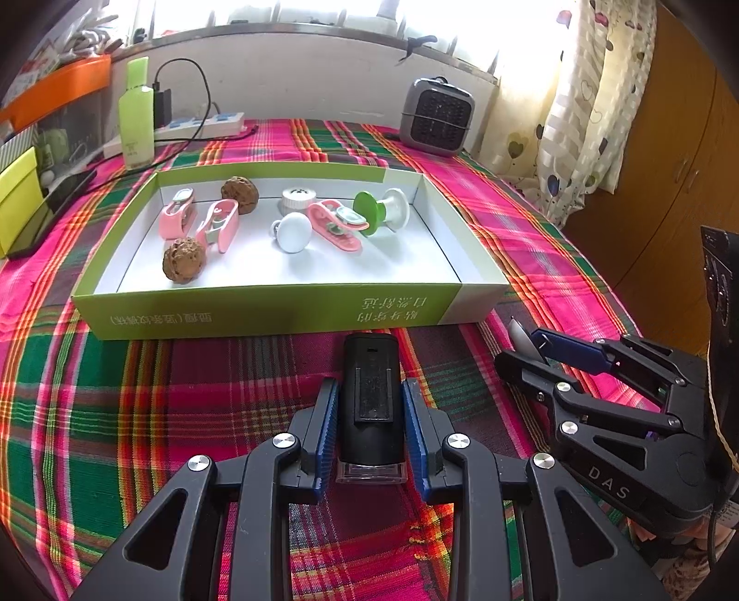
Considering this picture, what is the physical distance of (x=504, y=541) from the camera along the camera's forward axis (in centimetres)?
4.1

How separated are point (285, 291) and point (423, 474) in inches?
3.47

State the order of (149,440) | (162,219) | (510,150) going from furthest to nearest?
1. (510,150)
2. (162,219)
3. (149,440)

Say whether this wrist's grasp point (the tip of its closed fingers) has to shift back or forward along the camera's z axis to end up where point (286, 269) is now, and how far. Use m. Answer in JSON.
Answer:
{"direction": "forward", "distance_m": 0.041}

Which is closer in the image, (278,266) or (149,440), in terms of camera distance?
(149,440)

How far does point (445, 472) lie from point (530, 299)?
0.616 feet

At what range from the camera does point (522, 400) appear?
0.146m

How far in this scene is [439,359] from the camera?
15.4 centimetres

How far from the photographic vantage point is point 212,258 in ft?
0.536

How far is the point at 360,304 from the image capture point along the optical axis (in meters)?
0.135

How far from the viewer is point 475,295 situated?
15.1cm

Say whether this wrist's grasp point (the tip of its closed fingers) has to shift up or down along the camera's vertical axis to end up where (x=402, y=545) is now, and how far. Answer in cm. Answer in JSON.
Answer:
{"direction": "down", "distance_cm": 5.9}

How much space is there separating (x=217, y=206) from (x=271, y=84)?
0.482m

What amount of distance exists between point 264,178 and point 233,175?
0.088ft

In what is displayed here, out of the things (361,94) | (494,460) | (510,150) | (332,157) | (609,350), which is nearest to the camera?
(494,460)

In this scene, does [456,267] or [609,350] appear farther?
[456,267]

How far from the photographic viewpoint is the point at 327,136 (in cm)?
38.6

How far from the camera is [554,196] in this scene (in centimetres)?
50.3

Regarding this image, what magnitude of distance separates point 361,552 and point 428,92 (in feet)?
1.720

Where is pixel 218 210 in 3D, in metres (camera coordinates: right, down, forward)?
(-0.107, -0.074, 0.173)

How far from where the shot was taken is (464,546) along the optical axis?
0.042m

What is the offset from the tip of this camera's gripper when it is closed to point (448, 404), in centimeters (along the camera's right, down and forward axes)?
(4.1, 1.1, 0.6)

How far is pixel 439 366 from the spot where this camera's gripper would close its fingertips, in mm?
44

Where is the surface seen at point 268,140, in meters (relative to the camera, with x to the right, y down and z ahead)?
(-0.143, -0.246, 0.331)

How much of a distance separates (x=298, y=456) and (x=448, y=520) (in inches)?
3.01

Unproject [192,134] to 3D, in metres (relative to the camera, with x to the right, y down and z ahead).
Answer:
(-0.265, -0.270, 0.302)

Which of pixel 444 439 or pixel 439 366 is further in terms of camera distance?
pixel 439 366
